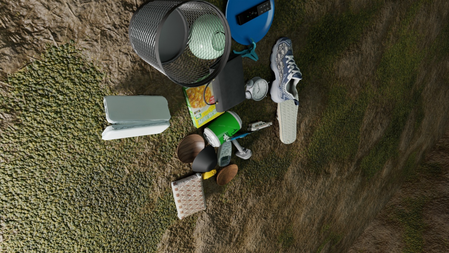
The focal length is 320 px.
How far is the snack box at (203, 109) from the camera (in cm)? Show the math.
Edges: (185, 87), (199, 127)
Physical size across the view: about 15.6 cm
Apparent size = sqrt((199 - 185)^2 + (127 - 87)^2) = 42 px
Distance from the camera = focal length * physical size / apparent size = 320 * 15.6 / 42 = 118.9 cm
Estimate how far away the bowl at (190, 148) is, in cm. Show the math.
Edges: (199, 135), (179, 160)
Physical size across the view: about 12.0 cm
Apparent size = sqrt((199 - 179)^2 + (160 - 135)^2) = 32 px
Distance from the camera = focal length * physical size / apparent size = 320 * 12.0 / 32 = 120.0 cm
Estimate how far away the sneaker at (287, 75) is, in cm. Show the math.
Edges: (285, 37), (285, 100)
Physical size across the view: about 25.4 cm
Apparent size = 100 - 37 = 63 px
Distance from the camera = focal length * physical size / apparent size = 320 * 25.4 / 63 = 129.0 cm
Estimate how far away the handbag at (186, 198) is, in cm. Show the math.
Edges: (185, 177), (192, 213)
Physical size across the view: about 14.8 cm
Apparent size = sqrt((192 - 185)^2 + (213 - 177)^2) = 37 px
Distance from the camera = focal length * physical size / apparent size = 320 * 14.8 / 37 = 128.0 cm
